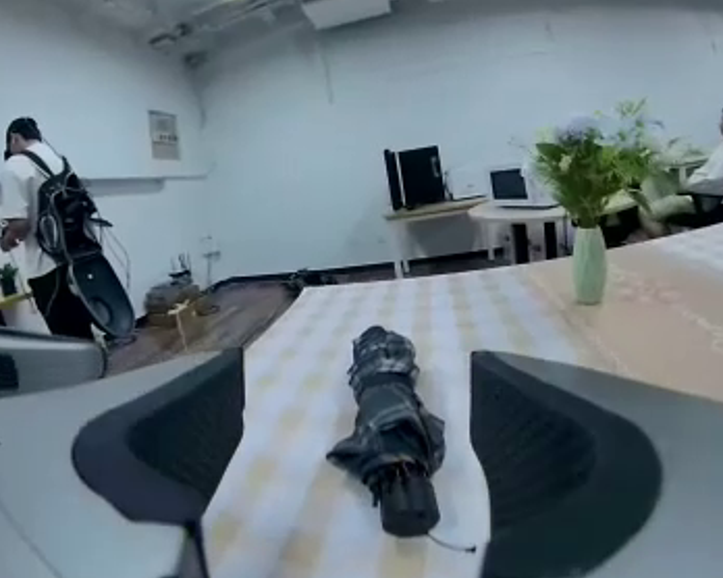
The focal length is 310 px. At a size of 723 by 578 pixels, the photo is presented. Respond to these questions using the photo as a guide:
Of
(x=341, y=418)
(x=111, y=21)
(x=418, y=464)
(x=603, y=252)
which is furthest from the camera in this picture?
(x=111, y=21)

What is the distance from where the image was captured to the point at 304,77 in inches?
129.39

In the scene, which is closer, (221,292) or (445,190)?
(445,190)

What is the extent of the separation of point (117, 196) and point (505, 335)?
11.666ft

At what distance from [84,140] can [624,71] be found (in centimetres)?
607.8

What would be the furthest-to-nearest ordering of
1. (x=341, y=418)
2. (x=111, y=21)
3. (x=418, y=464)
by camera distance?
(x=111, y=21) → (x=341, y=418) → (x=418, y=464)

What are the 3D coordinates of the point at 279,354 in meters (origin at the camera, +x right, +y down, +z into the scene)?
(-0.142, 0.118, 0.559)

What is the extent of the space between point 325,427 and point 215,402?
0.32 m

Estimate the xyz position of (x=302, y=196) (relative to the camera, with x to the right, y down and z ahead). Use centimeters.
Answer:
(-75.4, -114.5, 380.5)

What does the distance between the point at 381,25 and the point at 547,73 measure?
83.90 inches

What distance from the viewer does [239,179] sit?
12.675 feet

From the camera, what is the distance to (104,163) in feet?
7.83

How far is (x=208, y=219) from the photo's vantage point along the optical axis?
404.0 centimetres

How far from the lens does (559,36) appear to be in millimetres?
2622

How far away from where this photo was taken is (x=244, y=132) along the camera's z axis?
11.955 feet

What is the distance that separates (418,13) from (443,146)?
172.3 cm

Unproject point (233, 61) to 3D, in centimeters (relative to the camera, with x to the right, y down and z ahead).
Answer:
(-178.2, -300.9, 333.1)

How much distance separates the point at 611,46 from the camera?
2.52 meters

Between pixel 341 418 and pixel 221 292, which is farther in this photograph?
pixel 221 292

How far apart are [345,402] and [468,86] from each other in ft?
12.51

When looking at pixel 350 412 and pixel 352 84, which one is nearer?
pixel 350 412

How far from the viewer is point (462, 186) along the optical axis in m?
2.57

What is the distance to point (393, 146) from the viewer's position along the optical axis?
3.43m
